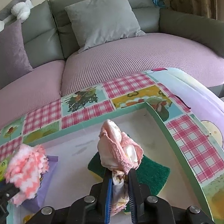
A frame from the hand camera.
Of the pair the sponge at column 153, row 171 and the sofa at column 138, row 67, the one farther out is the sofa.
The vector from the sofa at column 138, row 67 to point column 89, row 140 has a length of 32 cm.
The distance between the lens and the pink cloth at column 117, row 150 is 10 cm.
The range from the camera to point column 89, row 140 is 24 cm.
